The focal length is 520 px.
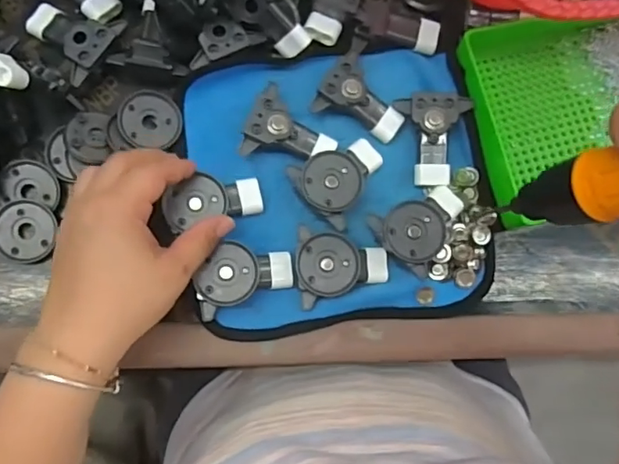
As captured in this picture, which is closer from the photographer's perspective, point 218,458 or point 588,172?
point 588,172

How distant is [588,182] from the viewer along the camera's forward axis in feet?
0.734

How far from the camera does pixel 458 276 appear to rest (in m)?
0.377

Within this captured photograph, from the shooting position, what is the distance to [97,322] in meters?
0.272

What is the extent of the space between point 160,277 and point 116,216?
4.1 centimetres

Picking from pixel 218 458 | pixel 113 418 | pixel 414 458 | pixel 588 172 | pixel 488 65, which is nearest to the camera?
pixel 588 172

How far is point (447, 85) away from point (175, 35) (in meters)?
0.202

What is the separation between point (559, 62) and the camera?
0.411m

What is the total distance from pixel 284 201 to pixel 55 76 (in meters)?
0.178

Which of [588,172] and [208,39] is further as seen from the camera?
[208,39]

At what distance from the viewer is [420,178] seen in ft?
1.252

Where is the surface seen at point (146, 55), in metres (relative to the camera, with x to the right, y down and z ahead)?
(-0.115, -0.125, 0.369)

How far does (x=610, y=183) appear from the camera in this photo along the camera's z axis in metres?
0.216

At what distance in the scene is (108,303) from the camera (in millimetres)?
274

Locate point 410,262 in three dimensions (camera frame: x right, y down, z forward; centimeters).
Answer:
(6.8, 2.1, 35.4)

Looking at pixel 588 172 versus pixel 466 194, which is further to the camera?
pixel 466 194

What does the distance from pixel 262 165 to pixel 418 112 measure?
11.9cm

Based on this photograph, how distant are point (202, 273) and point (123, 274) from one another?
71mm

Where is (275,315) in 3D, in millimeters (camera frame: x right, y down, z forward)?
(-23, 57, 356)

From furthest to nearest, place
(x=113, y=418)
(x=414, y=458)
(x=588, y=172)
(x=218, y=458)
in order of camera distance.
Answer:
(x=113, y=418) > (x=218, y=458) > (x=414, y=458) > (x=588, y=172)

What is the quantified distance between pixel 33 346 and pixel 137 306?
2.25 inches

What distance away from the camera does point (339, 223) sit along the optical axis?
0.365m

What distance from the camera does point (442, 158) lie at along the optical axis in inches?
14.93
